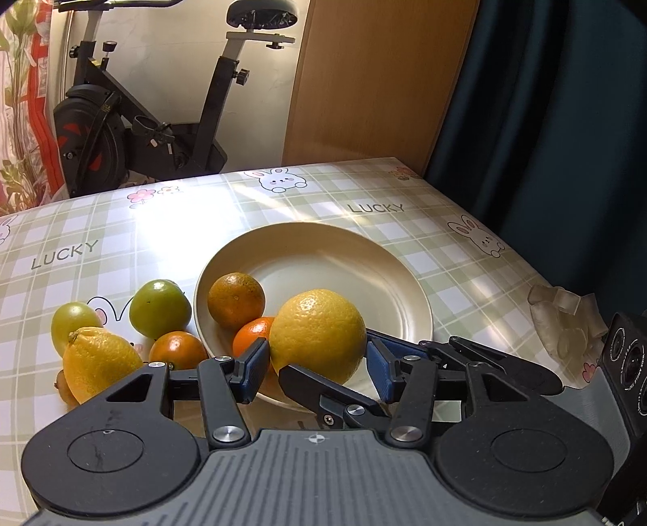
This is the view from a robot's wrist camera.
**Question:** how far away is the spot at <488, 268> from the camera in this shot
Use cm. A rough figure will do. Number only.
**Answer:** 35

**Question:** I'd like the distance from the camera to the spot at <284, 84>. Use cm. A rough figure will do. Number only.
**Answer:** 110

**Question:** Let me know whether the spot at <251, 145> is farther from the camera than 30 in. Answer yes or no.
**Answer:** Yes

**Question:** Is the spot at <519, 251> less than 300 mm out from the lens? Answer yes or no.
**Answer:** No

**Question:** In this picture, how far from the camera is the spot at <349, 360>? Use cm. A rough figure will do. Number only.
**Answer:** 14

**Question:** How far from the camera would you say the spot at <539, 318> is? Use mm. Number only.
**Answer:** 283

